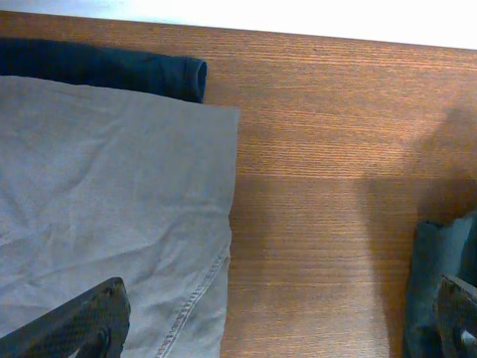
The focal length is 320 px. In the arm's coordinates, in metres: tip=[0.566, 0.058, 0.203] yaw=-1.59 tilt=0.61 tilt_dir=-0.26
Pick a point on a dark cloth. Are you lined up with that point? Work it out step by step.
Dark cloth: at (75, 64)
Going straight down, the gripper lands at: (246, 246)
Offset right in the image ≈ -0.153 m
Offset up in the image ≈ 0.156 m
Image right, in the arm's axes = (cos(yaw), sin(yaw)) = (cos(-1.59), sin(-1.59)) = (-0.019, -1.000)
Image up, in the arm's axes = (-sin(yaw), cos(yaw)) = (1.000, -0.019)
Move = offset right · image right + offset up · image up = -0.153 · (-0.019, -1.000) + 0.156 · (1.000, -0.019) = (0.159, 0.150) m
Target = tip + move = (0.566, 0.058) + (0.159, 0.150) = (0.725, 0.208) m
Length of the move = √(0.159² + 0.150²) = 0.219 m
Lined up (within 0.02 m)? 0.219 ≥ 0.02, so no
